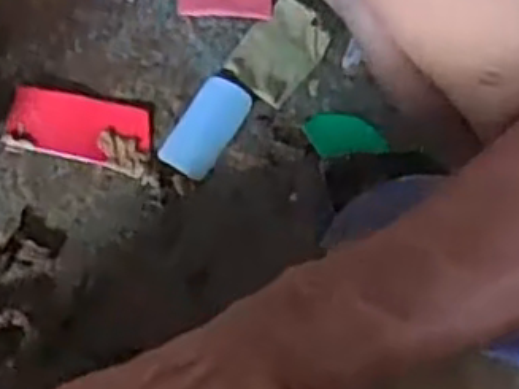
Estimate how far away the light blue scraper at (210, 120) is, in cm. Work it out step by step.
Edge pixels: (239, 82), (175, 172)
Actual span: about 8.2 cm
Span in the image = sqrt((239 - 175)^2 + (172 - 82)^2) = 110 px
Focal length: about 980 px
Distance from the camera = focal length * actual span / span in the image = 980 * 8.2 / 110 = 73.1 cm
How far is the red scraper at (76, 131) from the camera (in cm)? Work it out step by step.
Edge pixels: (7, 113), (153, 145)
Actual span: about 11.2 cm
Span in the image = sqrt((153 - 7)^2 + (145 - 113)^2) = 149 px
Distance from the camera = focal length * actual span / span in the image = 980 * 11.2 / 149 = 73.7 cm
